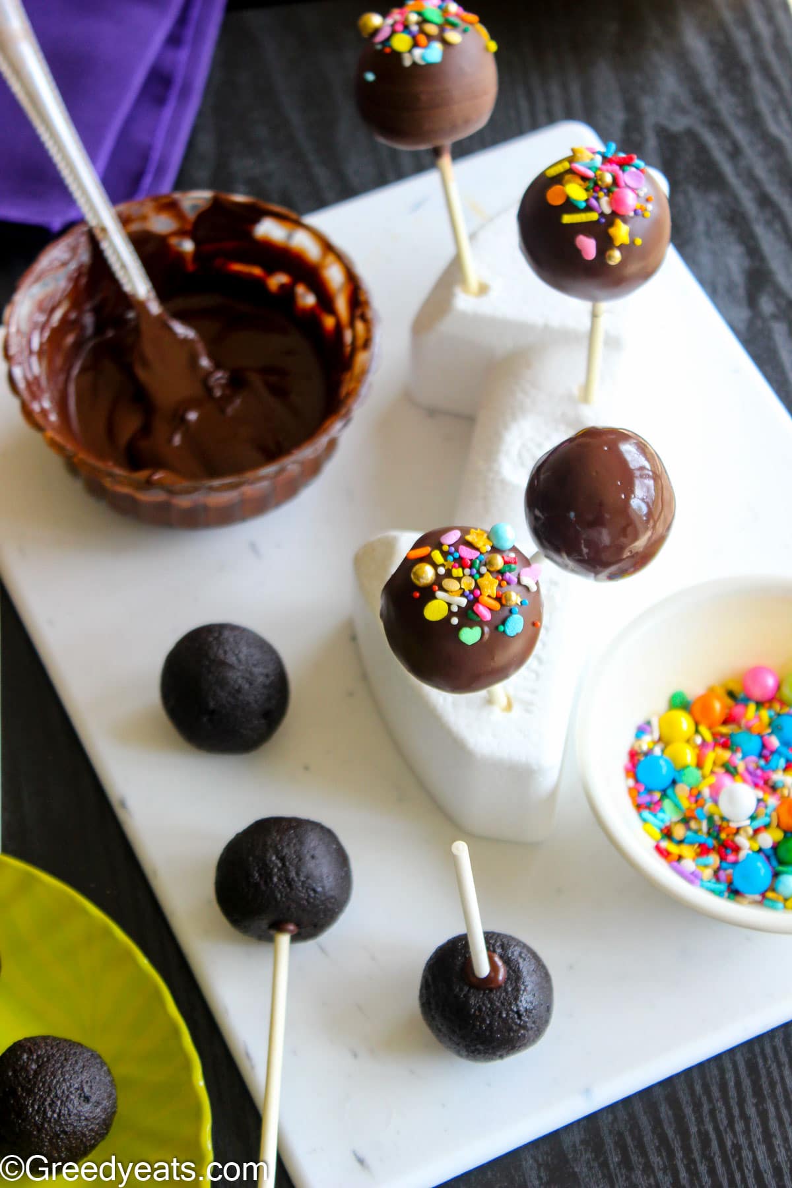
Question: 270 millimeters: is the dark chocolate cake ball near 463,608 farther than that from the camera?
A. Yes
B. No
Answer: A. Yes

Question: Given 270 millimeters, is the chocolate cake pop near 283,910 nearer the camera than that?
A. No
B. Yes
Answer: A. No

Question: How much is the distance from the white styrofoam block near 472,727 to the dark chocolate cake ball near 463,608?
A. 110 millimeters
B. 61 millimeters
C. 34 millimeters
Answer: B. 61 millimeters

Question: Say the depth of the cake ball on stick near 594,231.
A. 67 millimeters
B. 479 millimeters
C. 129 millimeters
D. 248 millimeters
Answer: B. 479 millimeters

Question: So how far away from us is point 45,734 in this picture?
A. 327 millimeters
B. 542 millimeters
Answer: B. 542 millimeters

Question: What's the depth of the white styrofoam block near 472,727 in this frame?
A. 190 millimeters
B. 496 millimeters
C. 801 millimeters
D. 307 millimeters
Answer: B. 496 millimeters

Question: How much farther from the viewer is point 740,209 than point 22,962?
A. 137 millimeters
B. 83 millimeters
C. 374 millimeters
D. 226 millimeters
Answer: A. 137 millimeters

